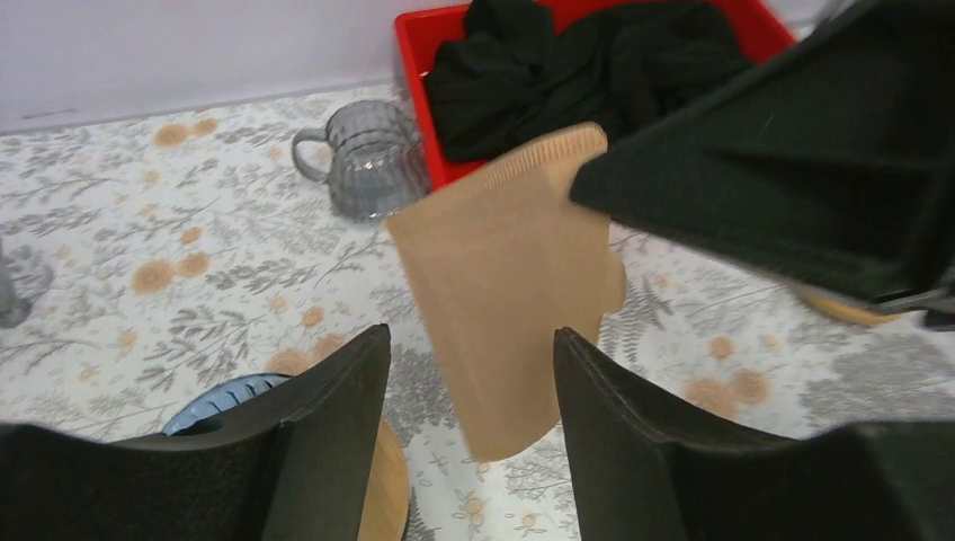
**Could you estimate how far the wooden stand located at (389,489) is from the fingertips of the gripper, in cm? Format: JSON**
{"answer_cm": 13.8}

